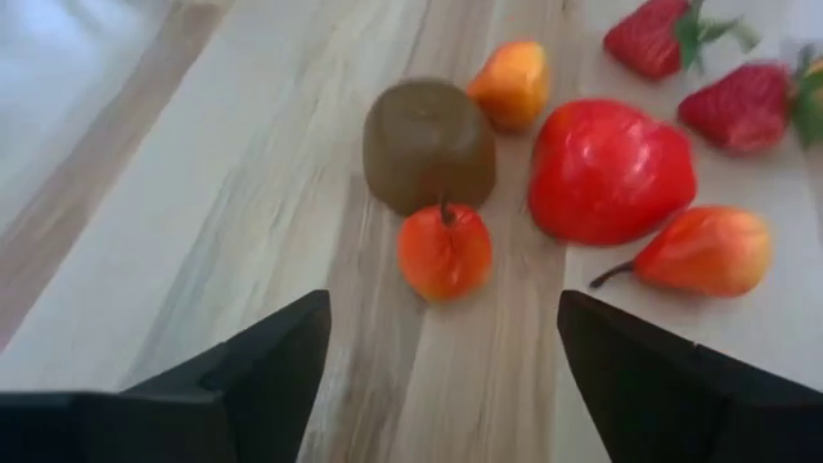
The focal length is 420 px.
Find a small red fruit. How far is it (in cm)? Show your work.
Location: (444, 242)
Edges: (423, 209), (466, 294)
Apparent size = sqrt((466 - 423)^2 + (294 - 209)^2) = 95 px
Physical size: about 2.9 cm
Depth = focal length * physical size / apparent size = 420 * 2.9 / 95 = 12.8 cm
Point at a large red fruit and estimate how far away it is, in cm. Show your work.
Location: (612, 174)
Edges: (534, 162), (695, 186)
Apparent size = sqrt((695 - 534)^2 + (186 - 162)^2) = 163 px
Physical size: about 5.4 cm
Depth = focal length * physical size / apparent size = 420 * 5.4 / 163 = 13.9 cm
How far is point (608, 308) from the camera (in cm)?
9.4
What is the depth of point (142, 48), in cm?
20.0
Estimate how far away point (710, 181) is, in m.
0.158
